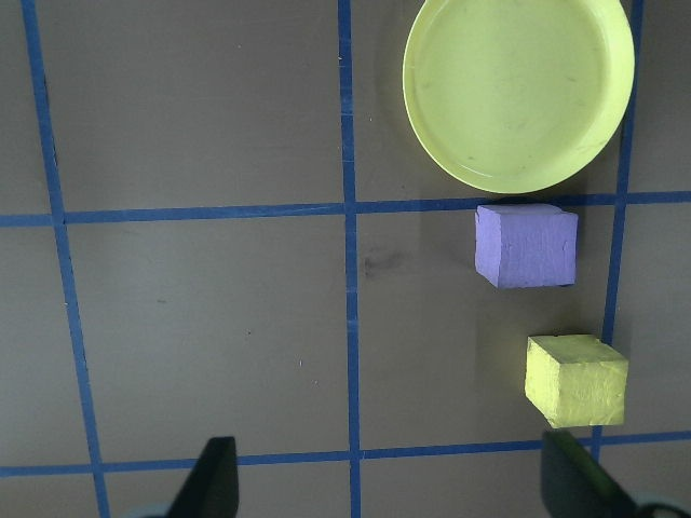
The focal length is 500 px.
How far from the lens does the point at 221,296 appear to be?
44.3 cm

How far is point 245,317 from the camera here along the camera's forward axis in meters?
0.448

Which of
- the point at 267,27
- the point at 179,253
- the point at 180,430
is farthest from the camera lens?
the point at 180,430

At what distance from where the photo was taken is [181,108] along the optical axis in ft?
1.325

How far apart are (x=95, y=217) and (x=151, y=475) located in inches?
9.96

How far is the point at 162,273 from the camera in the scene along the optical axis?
1.428 feet

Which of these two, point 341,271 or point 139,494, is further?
point 139,494

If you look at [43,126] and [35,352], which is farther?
[35,352]

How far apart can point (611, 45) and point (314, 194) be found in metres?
0.271

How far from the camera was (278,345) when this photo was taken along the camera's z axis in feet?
1.497

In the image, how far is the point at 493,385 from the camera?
0.477 m

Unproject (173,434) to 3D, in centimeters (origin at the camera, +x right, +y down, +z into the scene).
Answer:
(-16.7, 16.7, 47.2)

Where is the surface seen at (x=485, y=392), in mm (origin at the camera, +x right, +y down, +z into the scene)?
(130, 128, 478)

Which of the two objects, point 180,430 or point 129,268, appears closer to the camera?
point 129,268

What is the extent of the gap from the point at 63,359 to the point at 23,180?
0.161 m

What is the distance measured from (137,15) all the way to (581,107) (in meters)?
0.364

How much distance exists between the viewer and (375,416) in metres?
0.478

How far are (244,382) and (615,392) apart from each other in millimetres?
324

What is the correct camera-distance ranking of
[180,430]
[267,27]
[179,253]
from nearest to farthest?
[267,27] → [179,253] → [180,430]

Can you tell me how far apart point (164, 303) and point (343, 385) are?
17.9 centimetres

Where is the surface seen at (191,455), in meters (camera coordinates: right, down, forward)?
(-0.152, 0.190, 0.479)

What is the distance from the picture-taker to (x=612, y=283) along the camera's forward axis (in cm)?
45.9

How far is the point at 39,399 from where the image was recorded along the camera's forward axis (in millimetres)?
457
